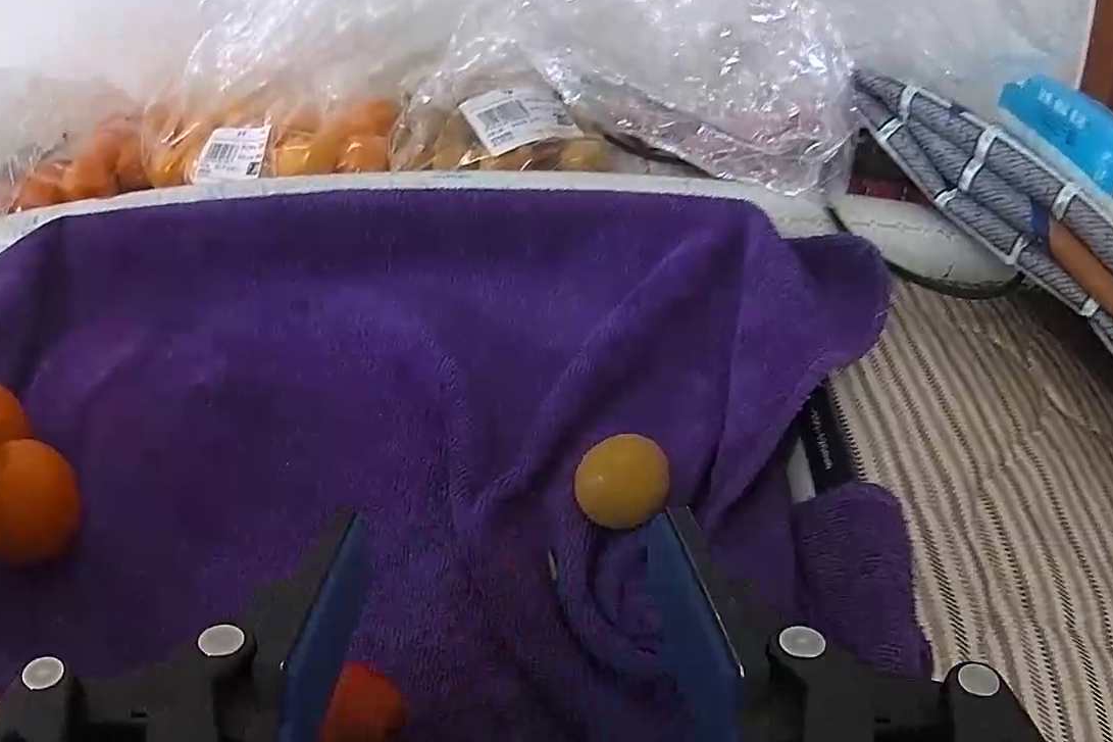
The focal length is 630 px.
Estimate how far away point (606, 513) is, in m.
0.151
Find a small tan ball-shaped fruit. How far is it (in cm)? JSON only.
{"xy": [620, 482], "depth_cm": 14.9}
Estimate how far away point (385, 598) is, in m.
0.148
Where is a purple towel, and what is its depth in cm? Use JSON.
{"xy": [235, 371], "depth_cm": 21.3}
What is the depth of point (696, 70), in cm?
25.2
